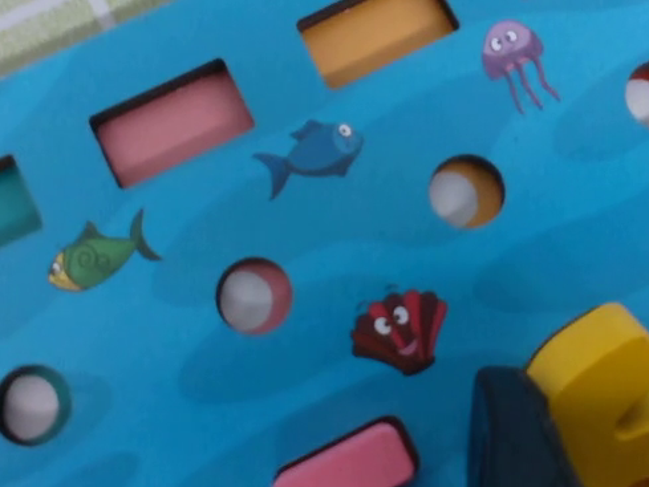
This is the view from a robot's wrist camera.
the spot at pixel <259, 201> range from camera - 0.132 meters.
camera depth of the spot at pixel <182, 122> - 0.138 meters.
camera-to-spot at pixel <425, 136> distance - 0.135 meters.
